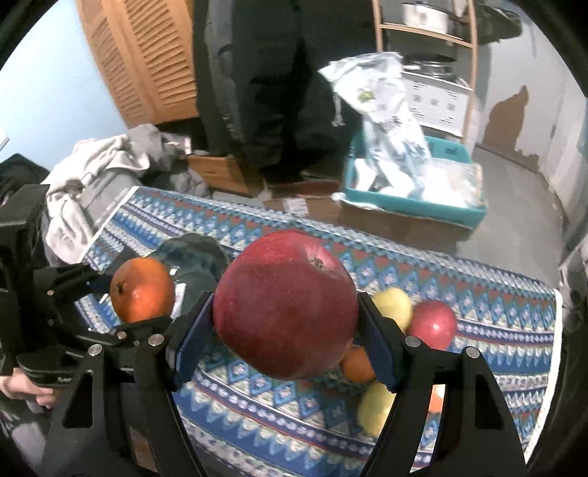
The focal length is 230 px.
[request] Compared with the big red apple at pixel (287, 305), is the held orange at pixel (142, 290) farther from the camera?
[reply] Yep
[request] How far away from the viewer does the plate at pixel (199, 261) sit? Round it.
[reply] 40 cm
[request] How far is the plate at pixel (199, 261) to the big red apple at pixel (287, 305)? Round it.
[reply] 36 cm
[request] How far off is pixel (307, 89) from whoever took this picture? Round it.
[reply] 50 cm
[request] What's the distance from my viewpoint to pixel (439, 186)? Round it.
[reply] 42 cm
